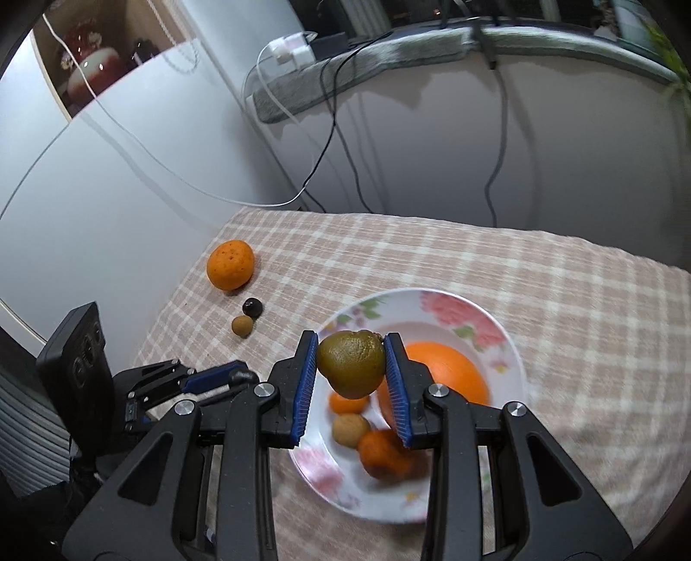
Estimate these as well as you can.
is pixel (382, 319) behind the green-yellow fruit near (351, 365) depth-wise
Write 1 for yes and 0 for no. If it isn't there, say "not visible".
1
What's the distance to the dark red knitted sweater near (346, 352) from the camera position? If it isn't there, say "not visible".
not visible
What's the distance from my viewpoint to pixel (215, 70)?
38.1 cm
Locate a plate with one point. If it isn't there, say "not visible".
(510, 345)
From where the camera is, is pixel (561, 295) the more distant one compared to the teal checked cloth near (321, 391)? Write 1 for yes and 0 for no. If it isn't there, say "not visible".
not visible
Looking at this photo, is pixel (196, 154) farther from the camera than pixel (376, 341)? Write 1 for yes and 0 for no.
1
